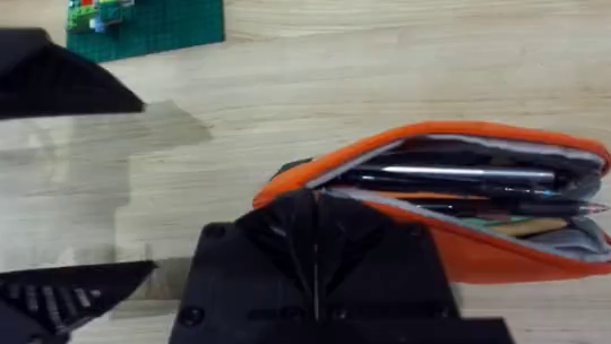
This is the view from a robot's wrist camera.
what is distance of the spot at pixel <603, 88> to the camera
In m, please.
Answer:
0.322 meters.
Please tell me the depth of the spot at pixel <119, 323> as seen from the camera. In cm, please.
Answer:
33.8 centimeters.
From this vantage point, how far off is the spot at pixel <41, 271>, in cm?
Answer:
22.0 centimeters.
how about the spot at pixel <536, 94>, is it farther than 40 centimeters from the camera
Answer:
No.
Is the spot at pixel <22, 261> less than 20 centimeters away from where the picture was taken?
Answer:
No.
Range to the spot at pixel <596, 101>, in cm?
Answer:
32.1 centimeters.
